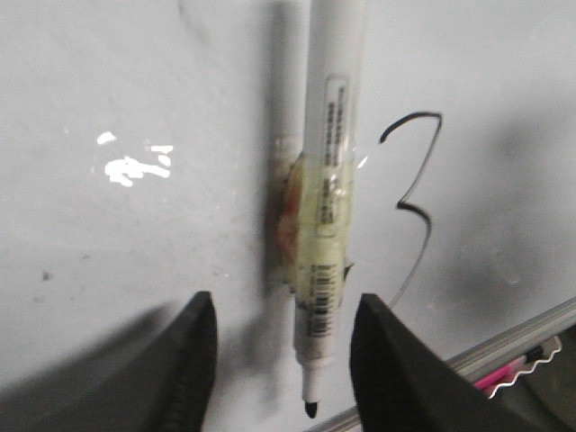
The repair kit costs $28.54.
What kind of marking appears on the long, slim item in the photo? It has small dark printed marks on its side.
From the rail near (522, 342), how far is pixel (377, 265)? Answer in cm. 16.0
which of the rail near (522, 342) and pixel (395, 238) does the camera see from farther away rail near (522, 342)
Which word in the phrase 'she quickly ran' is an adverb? The adverb is 'quickly'.
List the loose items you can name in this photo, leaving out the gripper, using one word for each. Pen
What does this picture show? A slim, pale pen-like item with a dark tip is on a shiny grey surface, with two dark gripper fingers at the bottom of the view.
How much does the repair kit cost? The repair kit costs $28.54.
